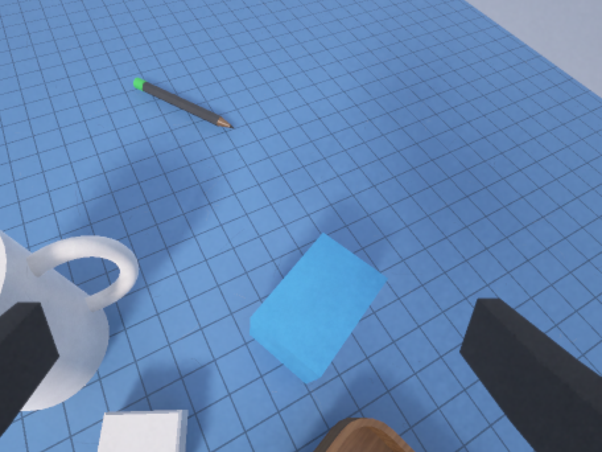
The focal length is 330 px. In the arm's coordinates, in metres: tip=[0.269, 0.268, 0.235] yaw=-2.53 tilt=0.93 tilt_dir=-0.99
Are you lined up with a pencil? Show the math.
Pencil: at (181, 103)
Going straight down, the gripper lands at: (251, 378)
Offset right in the image ≈ -0.066 m
Offset up in the image ≈ 0.232 m
Image right, in the arm's axes = (cos(yaw), sin(yaw)) = (cos(-2.53), sin(-2.53)) = (-0.819, -0.574)
Image up, in the arm's axes = (-sin(yaw), cos(yaw)) = (0.574, -0.819)
Move = offset right × image right + offset up × image up = -0.066 × (-0.819, -0.574) + 0.232 × (0.574, -0.819) = (0.187, -0.152) m
New position = tip + move = (0.269, 0.268) + (0.187, -0.152) = (0.456, 0.116) m
Length of the move = √(0.187² + (-0.152)²) = 0.241 m
Lined up (within 0.02 m)? 0.241 ≥ 0.02, so no
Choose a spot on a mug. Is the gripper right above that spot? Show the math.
Mug: at (19, 279)
Going straight down, the gripper lands at: (251, 378)
Offset right in the image ≈ -0.093 m
Offset up in the image ≈ 0.028 m
Image right, in the arm's axes = (cos(yaw), sin(yaw)) = (cos(-2.53), sin(-2.53)) = (-0.819, -0.574)
Image up, in the arm's axes = (-sin(yaw), cos(yaw)) = (0.574, -0.819)
Move = offset right × image right + offset up × image up = -0.093 × (-0.819, -0.574) + 0.028 × (0.574, -0.819) = (0.092, 0.030) m
New position = tip + move = (0.269, 0.268) + (0.092, 0.030) = (0.361, 0.298) m
Length of the move = √(0.092² + 0.030²) = 0.097 m
Lined up (within 0.02 m)? 0.097 ≥ 0.02, so no
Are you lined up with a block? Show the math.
Block: at (316, 308)
Going straight down, the gripper lands at: (251, 378)
Offset right in the image ≈ 0.034 m
Offset up in the image ≈ 0.031 m
Image right, in the arm's axes = (cos(yaw), sin(yaw)) = (cos(-2.53), sin(-2.53)) = (-0.819, -0.574)
Image up, in the arm's axes = (-sin(yaw), cos(yaw)) = (0.574, -0.819)
Move = offset right × image right + offset up × image up = 0.034 × (-0.819, -0.574) + 0.031 × (0.574, -0.819) = (-0.010, -0.045) m
New position = tip + move = (0.269, 0.268) + (-0.010, -0.045) = (0.259, 0.223) m
Length of the move = √((-0.010)² + (-0.045)²) = 0.046 m
Lined up (within 0.02 m)? 0.046 ≥ 0.02, so no
